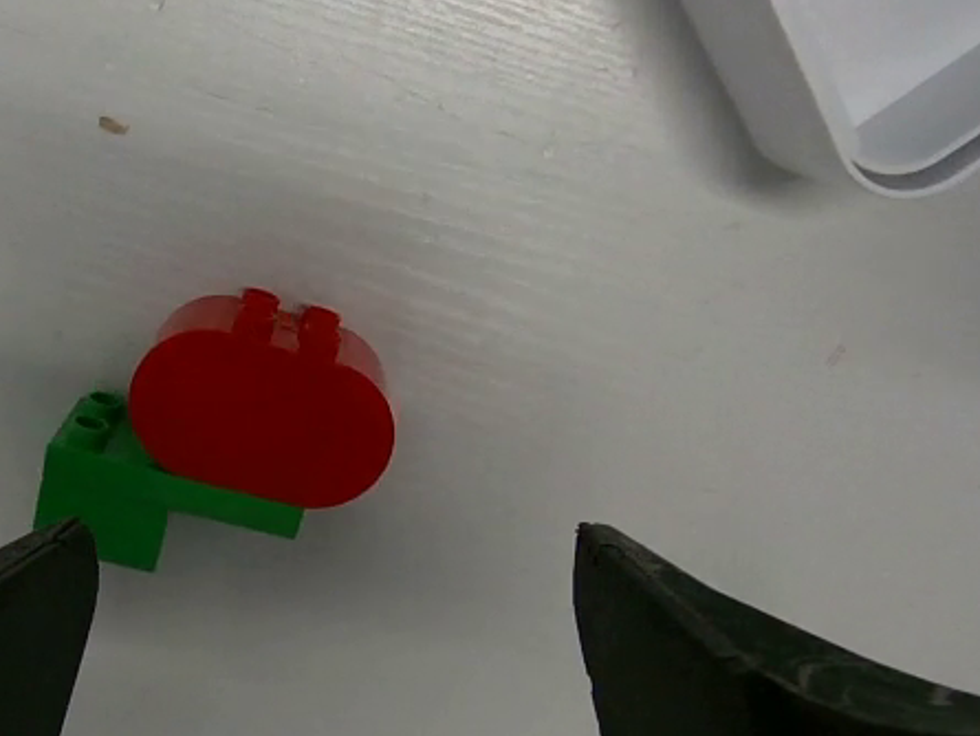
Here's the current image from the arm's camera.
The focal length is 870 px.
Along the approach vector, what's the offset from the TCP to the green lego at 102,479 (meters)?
Approximately 0.044 m.

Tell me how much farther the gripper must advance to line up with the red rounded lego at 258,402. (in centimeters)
Around 5.4 cm to go.

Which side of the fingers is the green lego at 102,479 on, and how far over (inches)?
Approximately 2.3 in left.

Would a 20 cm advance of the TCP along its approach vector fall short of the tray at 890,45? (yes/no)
No.

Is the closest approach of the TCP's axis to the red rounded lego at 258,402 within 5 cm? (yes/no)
Yes.

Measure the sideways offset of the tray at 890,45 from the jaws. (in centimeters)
13.0 cm right.

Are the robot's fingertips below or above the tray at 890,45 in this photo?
In the photo, the robot's fingertips are below the tray at 890,45.

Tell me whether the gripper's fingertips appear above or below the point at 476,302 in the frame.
In the frame, the gripper's fingertips are below the point at 476,302.

